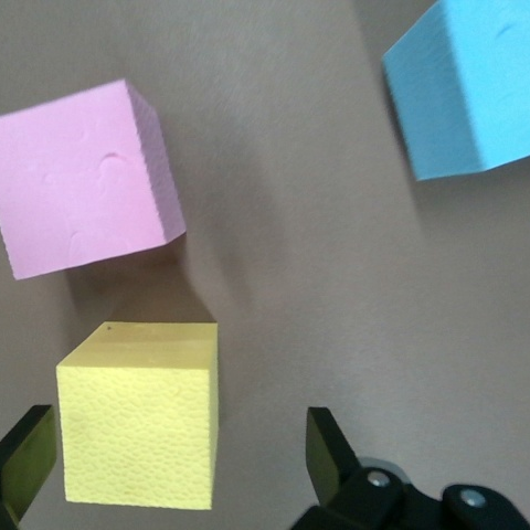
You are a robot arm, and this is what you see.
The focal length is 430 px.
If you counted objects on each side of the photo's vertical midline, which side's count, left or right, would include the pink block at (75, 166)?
Left

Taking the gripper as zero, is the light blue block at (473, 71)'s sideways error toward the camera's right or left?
Right

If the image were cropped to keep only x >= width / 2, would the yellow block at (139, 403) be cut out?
Yes

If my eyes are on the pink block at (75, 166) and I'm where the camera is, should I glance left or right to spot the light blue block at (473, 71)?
Right

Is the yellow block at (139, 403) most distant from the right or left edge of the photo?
Right

